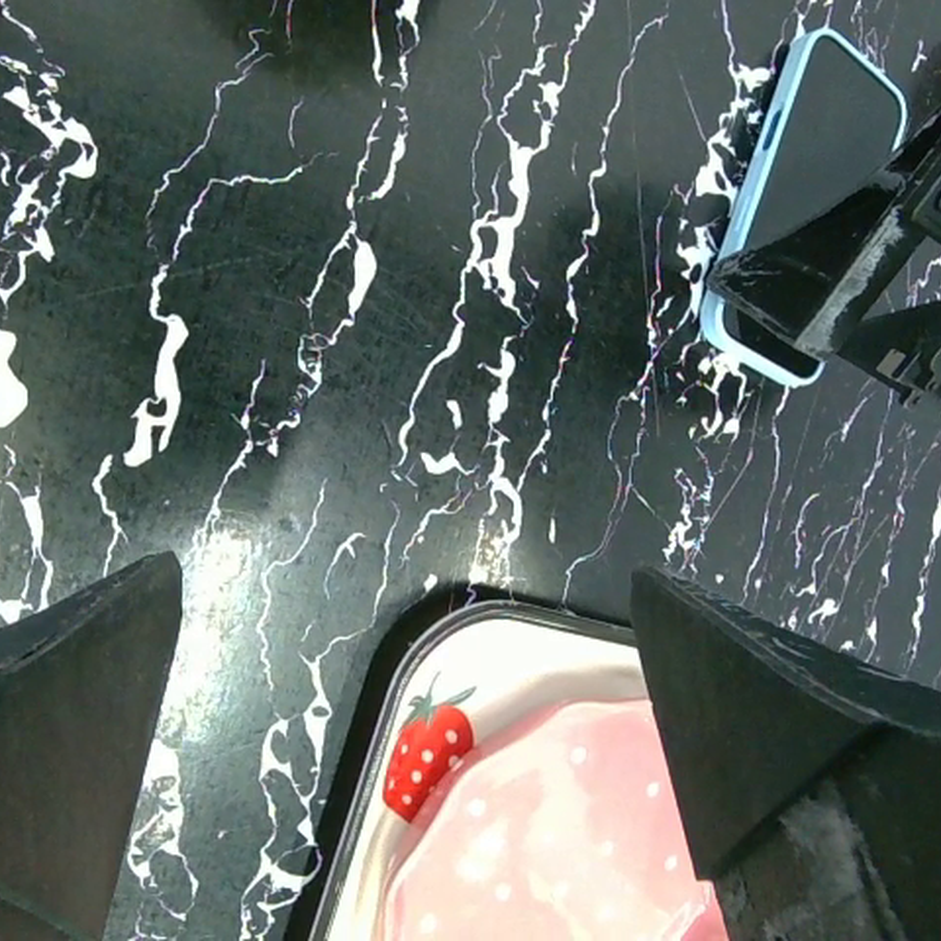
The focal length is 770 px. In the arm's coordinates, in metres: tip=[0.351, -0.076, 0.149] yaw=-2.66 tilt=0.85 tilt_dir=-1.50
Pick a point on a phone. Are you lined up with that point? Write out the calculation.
Phone: pixel (834, 126)
Going straight down, the gripper lands at: (254, 492)
Gap right in the picture ≈ 0.263 m
Gap up in the picture ≈ 0.162 m
Picture right, in the arm's axes = (cos(yaw), sin(yaw)) = (cos(-2.66), sin(-2.66)) = (-0.886, -0.463)
Picture up, in the arm's axes = (-sin(yaw), cos(yaw)) = (0.463, -0.886)
Move = gap right · picture right + gap up · picture up = 0.263 · (-0.886, -0.463) + 0.162 · (0.463, -0.886) = (-0.158, -0.265) m
New position = tip + move = (0.351, -0.076) + (-0.158, -0.265) = (0.193, -0.341) m
Length of the move = √((-0.158)² + (-0.265)²) = 0.309 m
Lined up (within 0.02 m)? 0.309 ≥ 0.02, so no
